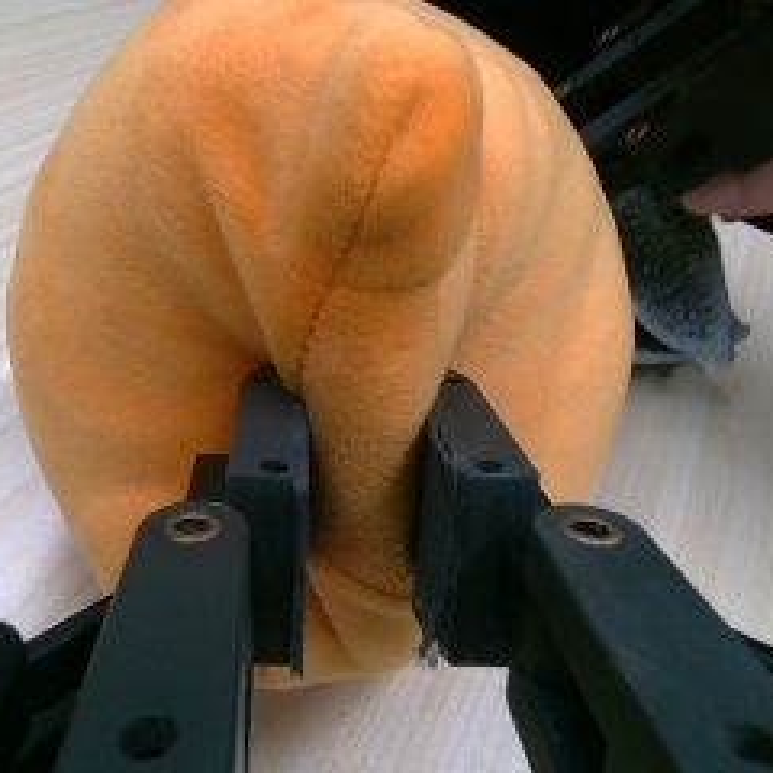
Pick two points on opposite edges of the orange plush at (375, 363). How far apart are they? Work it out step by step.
Physical size: about 10.5 cm
Endpoints: (46, 161), (584, 491)
Apparent size = sqrt((584 - 46)^2 + (491 - 161)^2) = 631 px
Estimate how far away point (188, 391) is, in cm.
9.9
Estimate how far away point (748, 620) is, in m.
0.18
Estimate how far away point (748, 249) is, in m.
0.34
